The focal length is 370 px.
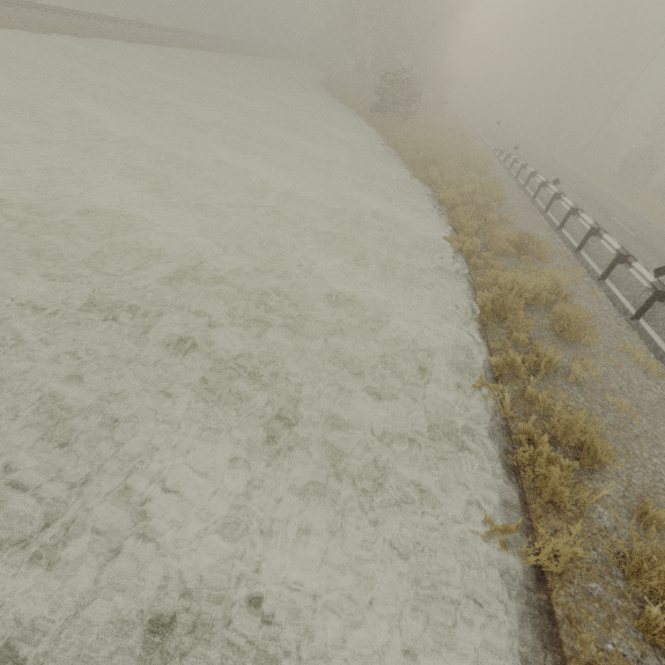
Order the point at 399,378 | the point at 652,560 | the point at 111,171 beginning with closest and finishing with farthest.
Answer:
the point at 652,560 → the point at 399,378 → the point at 111,171

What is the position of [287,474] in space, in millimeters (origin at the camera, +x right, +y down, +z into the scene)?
(-515, 1634, 4356)

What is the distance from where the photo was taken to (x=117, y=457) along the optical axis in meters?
4.10

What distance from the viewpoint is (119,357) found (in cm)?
513

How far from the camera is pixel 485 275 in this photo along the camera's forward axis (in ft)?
28.9

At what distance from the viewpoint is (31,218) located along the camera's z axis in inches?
287

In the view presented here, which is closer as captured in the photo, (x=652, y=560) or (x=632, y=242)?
(x=652, y=560)

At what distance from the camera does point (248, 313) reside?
6.49m

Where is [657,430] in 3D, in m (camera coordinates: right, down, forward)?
(5.01, 1.51, 5.66)

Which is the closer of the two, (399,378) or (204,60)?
(399,378)

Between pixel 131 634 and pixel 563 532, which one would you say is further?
pixel 563 532

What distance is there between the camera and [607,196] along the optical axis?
71.3ft

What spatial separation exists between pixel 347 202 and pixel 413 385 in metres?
7.86

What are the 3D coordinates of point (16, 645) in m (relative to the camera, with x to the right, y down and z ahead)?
(-2.33, 2.31, 2.89)

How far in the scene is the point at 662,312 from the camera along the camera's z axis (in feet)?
29.4

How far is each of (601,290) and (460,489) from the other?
811 centimetres

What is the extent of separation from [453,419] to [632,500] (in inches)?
87.4

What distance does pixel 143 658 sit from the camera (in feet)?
9.75

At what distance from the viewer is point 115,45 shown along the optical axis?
25.8 metres

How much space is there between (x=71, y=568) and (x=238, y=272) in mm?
5265

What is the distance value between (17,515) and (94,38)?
108 feet

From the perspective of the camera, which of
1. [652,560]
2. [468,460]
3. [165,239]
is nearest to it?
[652,560]
